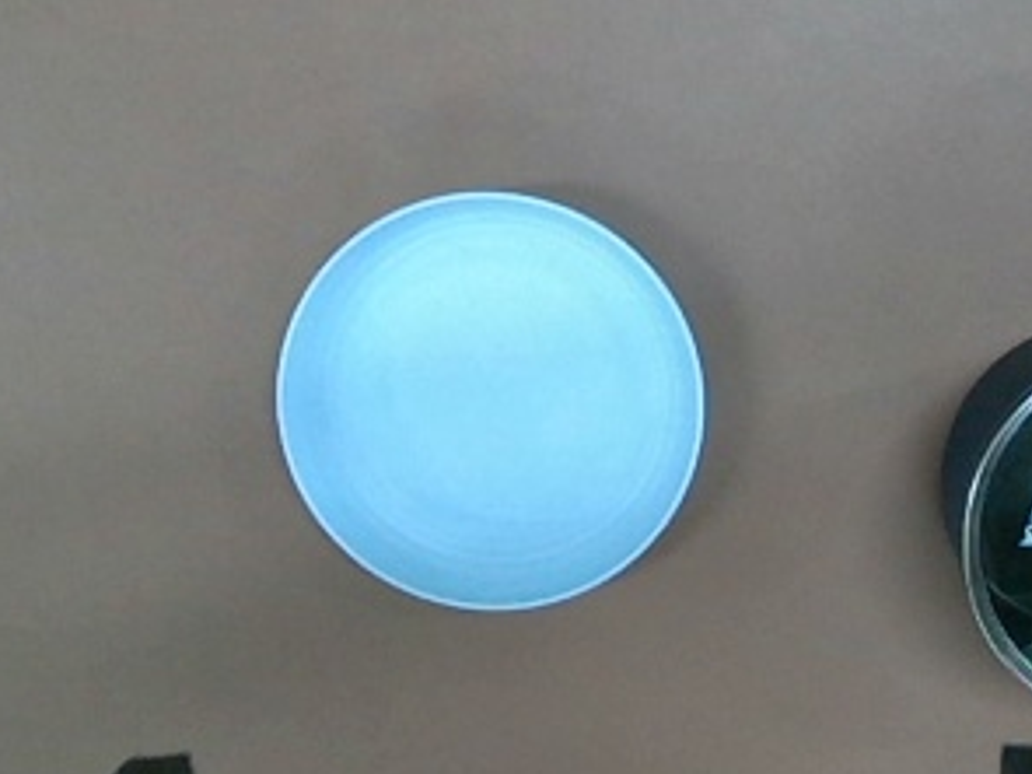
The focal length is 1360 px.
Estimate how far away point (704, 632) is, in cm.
66.3
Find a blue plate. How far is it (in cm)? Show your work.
Position in the image: (488, 401)
Opposite edges: (278, 402), (704, 402)
Apparent size = 704 − 278 = 426 px
Real size ≈ 19.9 cm
Depth = focal length × real size ÷ apparent size = 1360 × 19.9 ÷ 426 = 63.5 cm
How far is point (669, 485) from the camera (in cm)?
63.7
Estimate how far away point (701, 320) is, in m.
0.648
